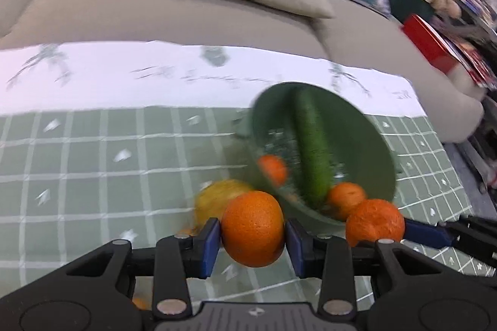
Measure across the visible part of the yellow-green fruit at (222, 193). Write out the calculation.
Physical span ≈ 5.8 cm
Edge pixels: (194, 219), (238, 180)
Apparent span = √((238 − 194)² + (219 − 180)²) = 59 px
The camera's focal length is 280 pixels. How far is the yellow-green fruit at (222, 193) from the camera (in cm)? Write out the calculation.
Distance = focal length × physical span ÷ apparent span = 280 × 5.8 ÷ 59 = 27.5 cm
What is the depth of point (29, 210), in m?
0.224
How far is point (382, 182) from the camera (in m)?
0.335
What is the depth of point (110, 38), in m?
0.409
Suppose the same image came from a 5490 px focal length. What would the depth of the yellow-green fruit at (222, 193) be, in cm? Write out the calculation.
Distance = focal length × physical span ÷ apparent span = 5490 × 5.8 ÷ 59 = 539.7 cm
